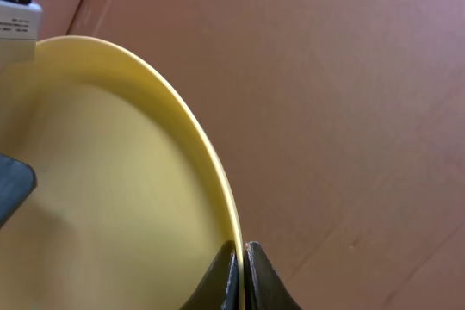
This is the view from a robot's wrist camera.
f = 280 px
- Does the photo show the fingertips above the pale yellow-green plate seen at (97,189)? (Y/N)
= N.
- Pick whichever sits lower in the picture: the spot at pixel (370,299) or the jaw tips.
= The spot at pixel (370,299).
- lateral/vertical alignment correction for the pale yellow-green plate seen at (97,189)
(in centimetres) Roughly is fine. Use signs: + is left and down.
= [7, 0]
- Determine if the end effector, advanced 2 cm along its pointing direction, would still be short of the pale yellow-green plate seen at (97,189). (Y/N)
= Y.
